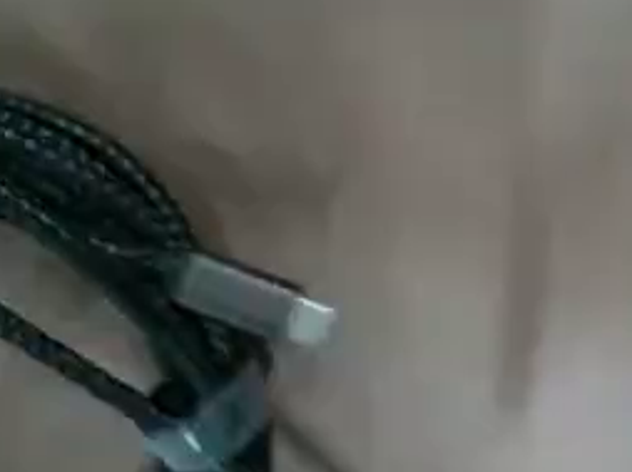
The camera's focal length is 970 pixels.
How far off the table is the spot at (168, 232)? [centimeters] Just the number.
1.8
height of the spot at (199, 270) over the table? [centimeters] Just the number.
2.2
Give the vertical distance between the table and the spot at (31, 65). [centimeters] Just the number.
0.0
